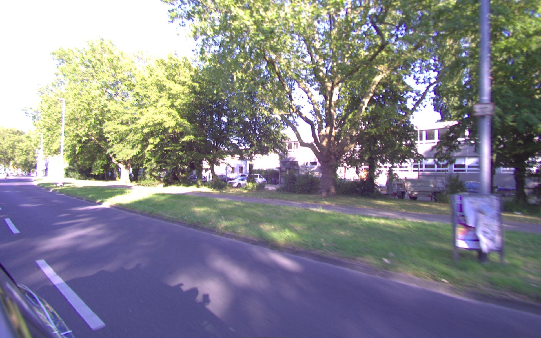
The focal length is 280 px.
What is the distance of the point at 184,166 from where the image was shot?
34051mm

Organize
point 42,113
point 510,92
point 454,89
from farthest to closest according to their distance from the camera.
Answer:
point 42,113 > point 454,89 > point 510,92

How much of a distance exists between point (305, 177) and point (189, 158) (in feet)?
44.4

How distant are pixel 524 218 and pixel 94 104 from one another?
36.1m

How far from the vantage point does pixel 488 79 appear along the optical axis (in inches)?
179

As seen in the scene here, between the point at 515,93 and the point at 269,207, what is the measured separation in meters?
9.63

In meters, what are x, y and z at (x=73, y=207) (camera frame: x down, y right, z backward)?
(1.50, -7.50, -10.91)

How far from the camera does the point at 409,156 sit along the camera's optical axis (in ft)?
62.2

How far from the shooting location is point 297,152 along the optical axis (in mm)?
47169

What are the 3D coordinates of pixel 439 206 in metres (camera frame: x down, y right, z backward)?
(1.66, 7.68, -12.46)

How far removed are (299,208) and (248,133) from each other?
16280mm

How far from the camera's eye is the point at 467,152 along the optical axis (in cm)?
3110

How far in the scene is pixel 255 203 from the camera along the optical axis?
467 inches

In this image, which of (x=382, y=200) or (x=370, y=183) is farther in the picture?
(x=370, y=183)

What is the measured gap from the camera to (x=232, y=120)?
3045 centimetres

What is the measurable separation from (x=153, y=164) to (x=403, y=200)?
94.0 ft

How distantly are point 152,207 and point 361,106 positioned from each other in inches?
643

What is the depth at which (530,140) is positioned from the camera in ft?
41.8

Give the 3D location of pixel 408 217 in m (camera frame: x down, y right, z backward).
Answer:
(1.55, 4.65, -9.18)

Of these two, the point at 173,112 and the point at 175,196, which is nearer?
the point at 175,196

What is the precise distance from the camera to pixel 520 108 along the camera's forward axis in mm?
9629

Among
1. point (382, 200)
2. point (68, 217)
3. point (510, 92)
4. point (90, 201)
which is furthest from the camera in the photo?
point (382, 200)

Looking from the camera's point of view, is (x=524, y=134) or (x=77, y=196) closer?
(x=524, y=134)
